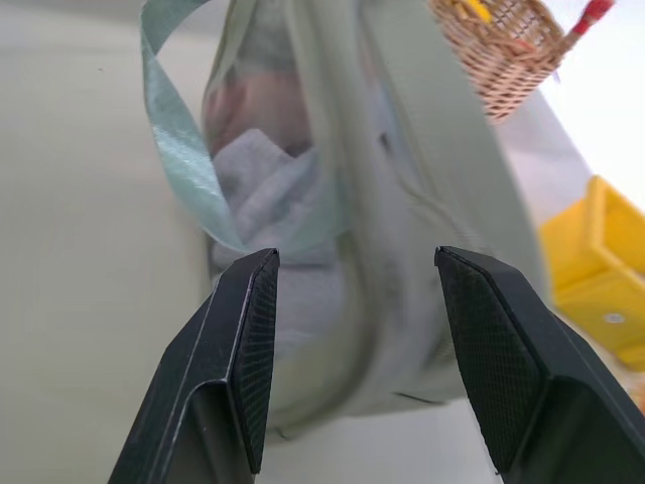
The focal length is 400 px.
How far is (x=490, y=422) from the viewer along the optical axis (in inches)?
2.87

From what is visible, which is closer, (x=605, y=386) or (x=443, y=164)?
(x=605, y=386)

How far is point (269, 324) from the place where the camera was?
0.084m

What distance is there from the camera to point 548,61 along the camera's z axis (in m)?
0.415

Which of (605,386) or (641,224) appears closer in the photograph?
(605,386)

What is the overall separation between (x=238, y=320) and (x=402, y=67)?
0.118 meters

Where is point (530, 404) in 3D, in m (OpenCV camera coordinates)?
(0.033, 0.025, 0.060)

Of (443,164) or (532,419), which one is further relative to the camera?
(443,164)

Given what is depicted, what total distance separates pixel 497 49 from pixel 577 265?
0.232 meters

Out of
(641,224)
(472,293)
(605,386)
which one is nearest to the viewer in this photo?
(605,386)

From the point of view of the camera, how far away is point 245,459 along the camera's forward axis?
6.7 centimetres

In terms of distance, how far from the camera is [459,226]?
0.129 meters

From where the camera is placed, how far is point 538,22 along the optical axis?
0.480 m

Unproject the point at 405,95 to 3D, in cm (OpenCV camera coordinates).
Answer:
(3.2, -5.2, 14.3)

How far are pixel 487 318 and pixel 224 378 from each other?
4.7 centimetres

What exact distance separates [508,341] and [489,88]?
45.2 cm

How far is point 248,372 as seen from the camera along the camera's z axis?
6.6 centimetres

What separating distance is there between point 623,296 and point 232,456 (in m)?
0.378

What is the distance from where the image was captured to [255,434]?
0.223 ft

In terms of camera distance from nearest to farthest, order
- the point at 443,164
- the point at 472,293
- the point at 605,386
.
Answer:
1. the point at 605,386
2. the point at 472,293
3. the point at 443,164

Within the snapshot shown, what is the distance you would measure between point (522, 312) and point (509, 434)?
20 mm

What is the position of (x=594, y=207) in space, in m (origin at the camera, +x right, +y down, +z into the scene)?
(0.254, -0.031, 0.361)

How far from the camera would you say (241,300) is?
7.0cm
